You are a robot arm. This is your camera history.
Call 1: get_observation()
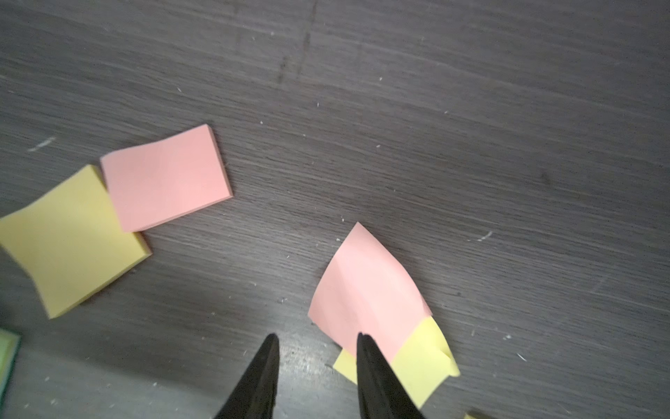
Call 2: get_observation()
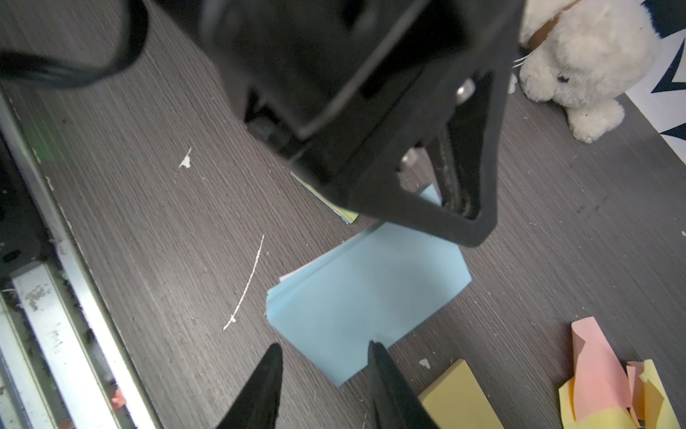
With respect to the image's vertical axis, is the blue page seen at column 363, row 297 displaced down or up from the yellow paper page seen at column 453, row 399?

up

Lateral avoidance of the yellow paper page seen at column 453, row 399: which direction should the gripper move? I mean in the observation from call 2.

left

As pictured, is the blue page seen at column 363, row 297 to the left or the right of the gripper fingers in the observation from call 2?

right

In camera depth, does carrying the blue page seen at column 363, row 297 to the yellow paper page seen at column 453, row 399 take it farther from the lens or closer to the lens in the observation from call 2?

farther

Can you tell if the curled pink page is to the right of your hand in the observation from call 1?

Yes

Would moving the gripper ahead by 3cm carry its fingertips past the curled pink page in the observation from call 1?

No

